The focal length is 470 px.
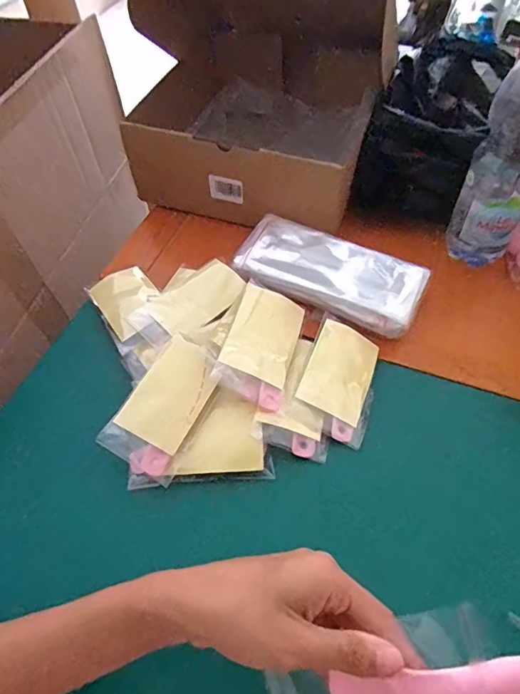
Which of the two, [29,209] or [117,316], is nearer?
[117,316]

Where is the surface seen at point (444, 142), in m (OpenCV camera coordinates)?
(0.196, -0.217, 0.496)

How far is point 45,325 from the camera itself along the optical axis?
0.576 m

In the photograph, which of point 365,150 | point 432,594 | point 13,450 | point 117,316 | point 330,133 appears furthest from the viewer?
point 330,133

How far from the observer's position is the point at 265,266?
18.71 inches

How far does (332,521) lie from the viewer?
380 mm

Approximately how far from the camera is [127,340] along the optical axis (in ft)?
1.486

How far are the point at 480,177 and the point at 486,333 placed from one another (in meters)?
0.153

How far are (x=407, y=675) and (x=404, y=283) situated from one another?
34.4cm

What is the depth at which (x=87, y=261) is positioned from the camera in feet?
2.110

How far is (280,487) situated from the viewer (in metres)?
0.387

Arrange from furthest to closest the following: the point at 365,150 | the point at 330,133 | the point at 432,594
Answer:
the point at 330,133 > the point at 365,150 > the point at 432,594

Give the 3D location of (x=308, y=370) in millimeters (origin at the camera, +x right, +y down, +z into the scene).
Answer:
(43, 21, 418)

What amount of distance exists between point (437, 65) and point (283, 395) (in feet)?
1.417

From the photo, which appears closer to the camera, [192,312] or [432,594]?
[432,594]

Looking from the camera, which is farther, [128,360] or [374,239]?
[374,239]

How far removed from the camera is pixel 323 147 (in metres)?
0.683

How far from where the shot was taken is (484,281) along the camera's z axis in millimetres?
505

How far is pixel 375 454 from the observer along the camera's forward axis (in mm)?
401

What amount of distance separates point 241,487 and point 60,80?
0.496m

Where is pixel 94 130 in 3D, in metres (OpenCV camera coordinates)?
(-0.219, -0.287, 0.617)

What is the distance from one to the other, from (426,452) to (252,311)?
19.7 centimetres
